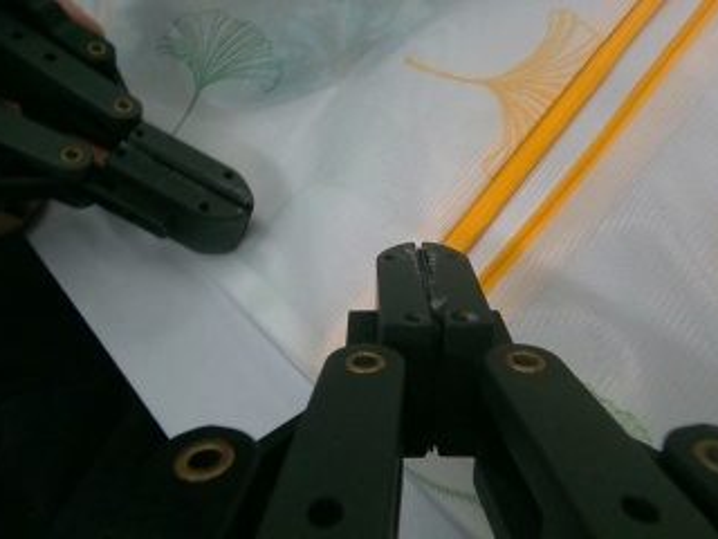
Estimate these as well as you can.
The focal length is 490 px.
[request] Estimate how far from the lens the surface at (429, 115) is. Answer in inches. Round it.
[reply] about 6 in
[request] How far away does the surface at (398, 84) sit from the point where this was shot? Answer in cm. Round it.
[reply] about 16 cm
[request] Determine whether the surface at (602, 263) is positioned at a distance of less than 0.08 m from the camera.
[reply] no
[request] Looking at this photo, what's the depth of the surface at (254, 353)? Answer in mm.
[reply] about 144 mm
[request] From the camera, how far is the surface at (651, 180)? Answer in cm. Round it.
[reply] about 12 cm
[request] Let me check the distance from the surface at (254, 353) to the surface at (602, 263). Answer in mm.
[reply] about 97 mm
